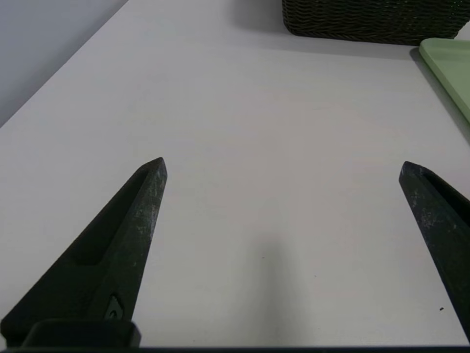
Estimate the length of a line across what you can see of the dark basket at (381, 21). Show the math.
Real span ≈ 23.4 cm
Opposite edges: (284, 22), (466, 22)
Span in the image = 466 - 284 = 182 px
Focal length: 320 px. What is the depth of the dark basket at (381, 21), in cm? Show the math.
Depth = focal length × real span / span in the image = 320 × 23.4 / 182 = 41.1 cm
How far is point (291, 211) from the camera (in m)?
0.22
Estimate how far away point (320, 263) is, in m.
0.20
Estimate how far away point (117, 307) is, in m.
0.07
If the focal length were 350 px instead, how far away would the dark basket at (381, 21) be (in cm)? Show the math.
Depth = focal length × real span / span in the image = 350 × 23.4 / 182 = 45.0 cm
